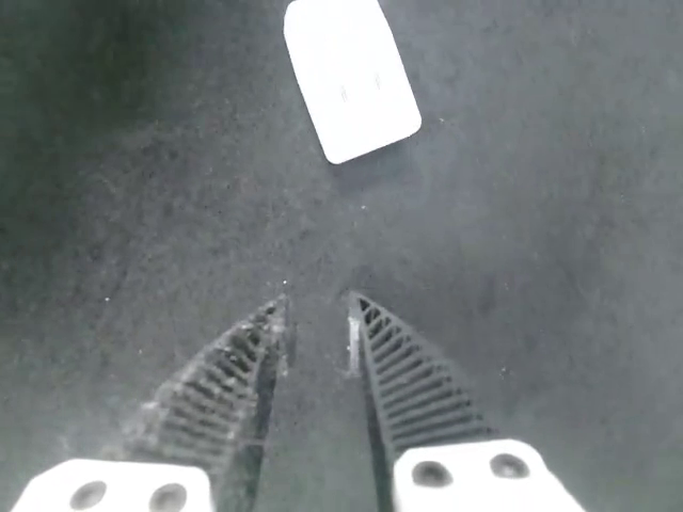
**Question:** Of the slotted white block @ (352, 80) and the spot at (661, 268), which lies nearer to the camera?
**Answer:** The slotted white block @ (352, 80).

**Question:** Quick one: depth of the spot at (145, 110)?
**Answer:** 6.3 inches.

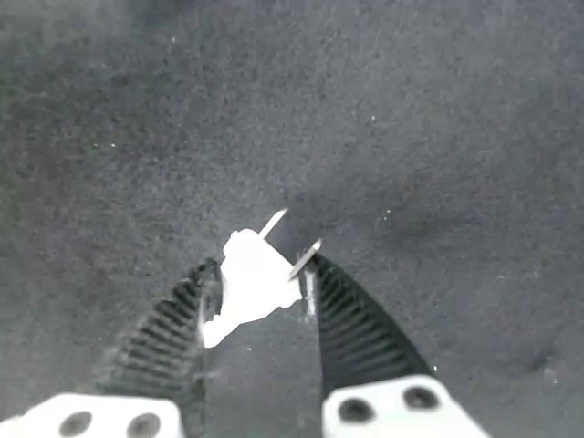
**Question:** Quick one: depth of the spot at (566, 291)?
**Answer:** 6.4 inches.

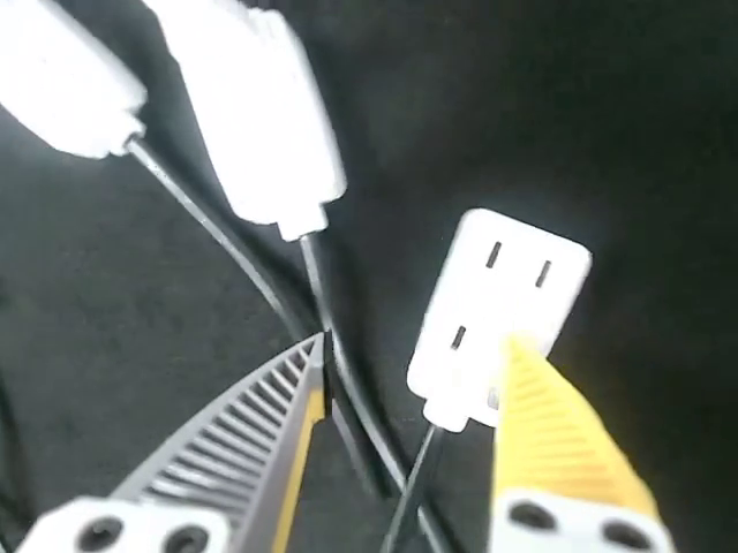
**Question:** Quick one: depth of the outlet socket @ (502, 312)?
**Answer:** 4.9 inches.

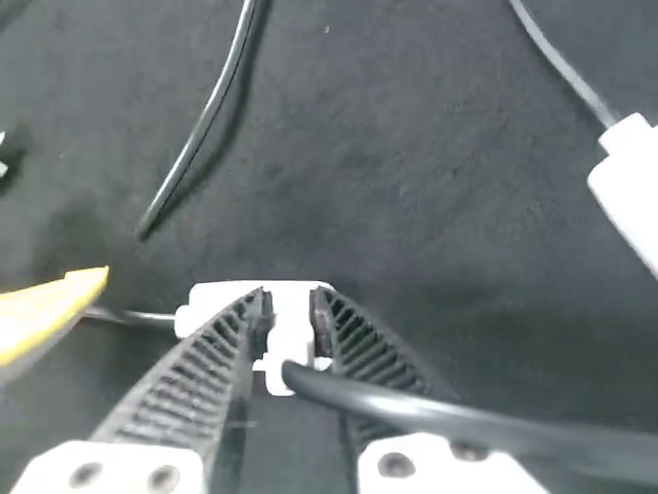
**Question:** Quick one: depth of the spot at (123, 364)?
**Answer:** 7.4 inches.

